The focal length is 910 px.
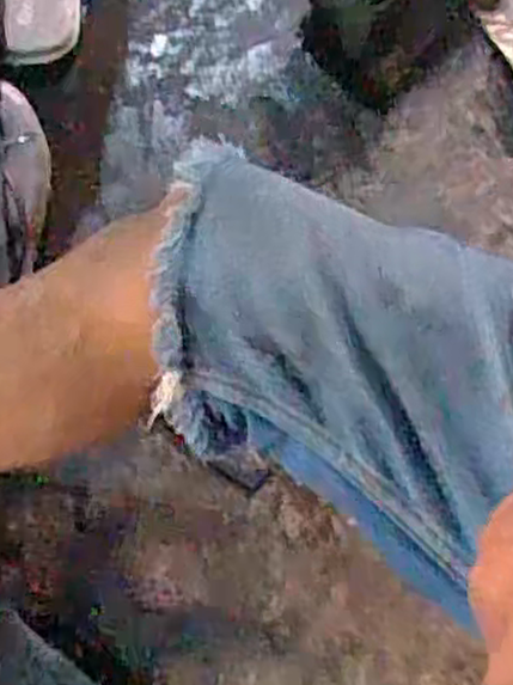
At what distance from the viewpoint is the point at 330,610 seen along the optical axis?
0.58 metres

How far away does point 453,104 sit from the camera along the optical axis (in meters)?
0.70

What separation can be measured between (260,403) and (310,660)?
0.20 metres

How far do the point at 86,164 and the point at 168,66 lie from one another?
0.13 metres

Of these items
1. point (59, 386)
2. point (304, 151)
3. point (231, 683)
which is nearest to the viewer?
point (59, 386)

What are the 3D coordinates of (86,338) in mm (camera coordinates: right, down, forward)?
(-87, -3, 473)

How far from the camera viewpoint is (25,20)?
0.64 meters

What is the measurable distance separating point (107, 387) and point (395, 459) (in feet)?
0.50

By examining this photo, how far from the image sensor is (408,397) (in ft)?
1.38

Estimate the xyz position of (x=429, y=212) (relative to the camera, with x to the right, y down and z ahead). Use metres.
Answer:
(0.129, -0.097, 0.674)

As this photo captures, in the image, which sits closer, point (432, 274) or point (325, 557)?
point (432, 274)

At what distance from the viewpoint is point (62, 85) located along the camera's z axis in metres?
0.65

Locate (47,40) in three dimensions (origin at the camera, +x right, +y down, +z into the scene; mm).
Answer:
(-153, -220, 643)

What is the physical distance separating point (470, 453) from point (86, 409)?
19.5 cm

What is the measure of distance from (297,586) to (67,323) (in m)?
0.23

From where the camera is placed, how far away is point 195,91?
71.0 cm

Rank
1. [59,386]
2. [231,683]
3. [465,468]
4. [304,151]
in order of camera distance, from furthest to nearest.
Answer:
[304,151] > [231,683] > [59,386] > [465,468]

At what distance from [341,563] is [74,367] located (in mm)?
222

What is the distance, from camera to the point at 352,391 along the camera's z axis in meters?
0.43

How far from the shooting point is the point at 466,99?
69.8 centimetres

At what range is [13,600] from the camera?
555 millimetres

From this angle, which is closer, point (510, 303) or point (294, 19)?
point (510, 303)

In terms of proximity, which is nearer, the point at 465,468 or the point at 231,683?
the point at 465,468
